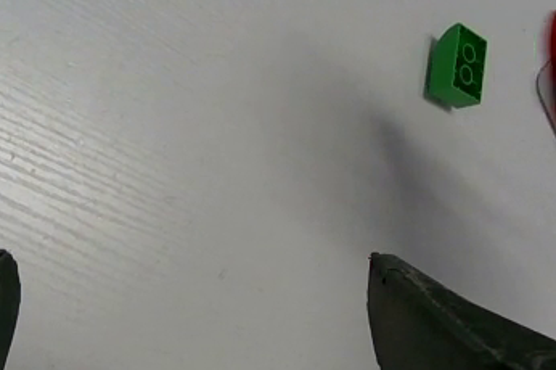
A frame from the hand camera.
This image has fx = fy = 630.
what side of the small green brick located at (458, 53) is the gripper on, horizontally speaking, in this image?
=> left
Will the fingertips go beyond the small green brick located at (458, 53) if the gripper is pushed forward 10 centimetres?
=> No.
